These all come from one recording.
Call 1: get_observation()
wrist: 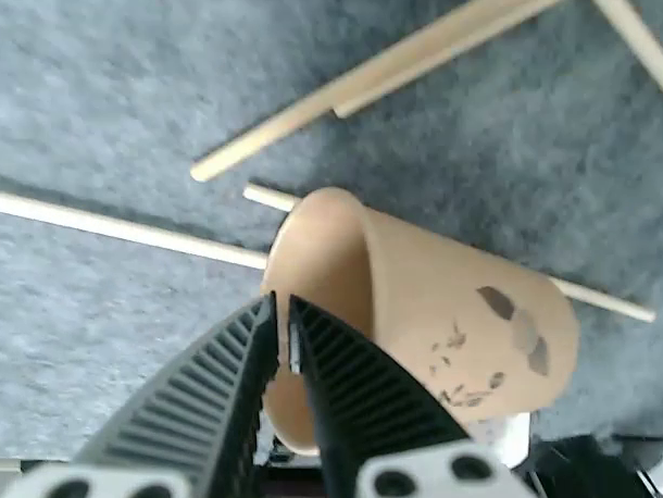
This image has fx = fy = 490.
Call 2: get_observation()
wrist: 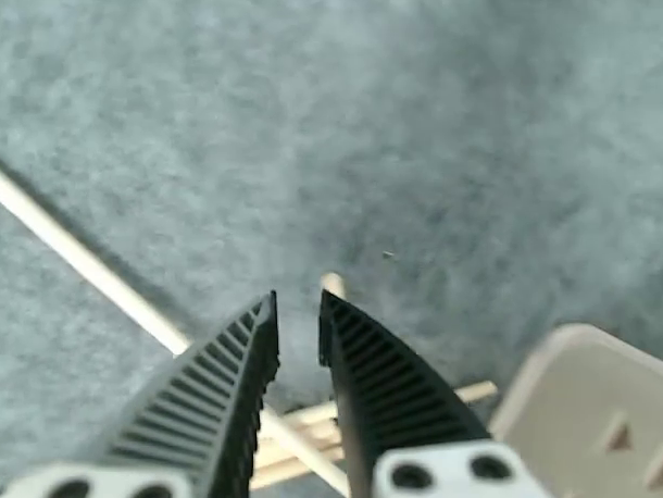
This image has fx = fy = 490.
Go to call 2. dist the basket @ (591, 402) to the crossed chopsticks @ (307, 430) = 0.091 meters
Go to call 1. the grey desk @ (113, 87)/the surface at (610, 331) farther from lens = the surface at (610, 331)
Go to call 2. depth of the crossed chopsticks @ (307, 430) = 0.167 meters
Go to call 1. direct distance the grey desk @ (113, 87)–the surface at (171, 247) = 0.053 meters
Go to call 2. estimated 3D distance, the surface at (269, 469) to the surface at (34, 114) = 0.131 meters
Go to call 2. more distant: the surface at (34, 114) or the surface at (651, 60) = the surface at (651, 60)
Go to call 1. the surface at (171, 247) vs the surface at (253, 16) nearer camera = the surface at (253, 16)
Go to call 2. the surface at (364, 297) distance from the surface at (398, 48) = 0.080 meters
